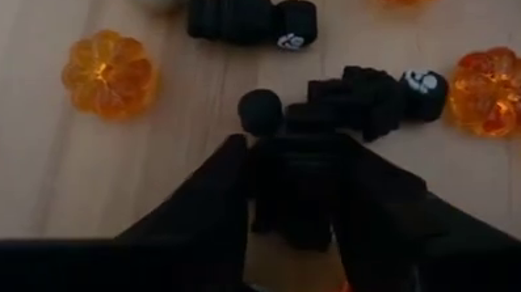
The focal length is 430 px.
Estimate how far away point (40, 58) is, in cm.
12.1
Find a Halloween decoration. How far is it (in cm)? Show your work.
Position in the image: (108, 75)
Opposite edges: (90, 38), (130, 116)
Size in the image = √((130 - 90)² + (116 - 38)²) = 88 px
True size ≈ 2.3 cm
Depth = focal length × true size / size in the image = 430 × 2.3 / 88 = 11.2 cm
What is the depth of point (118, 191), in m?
0.112
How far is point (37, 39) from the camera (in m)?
0.123
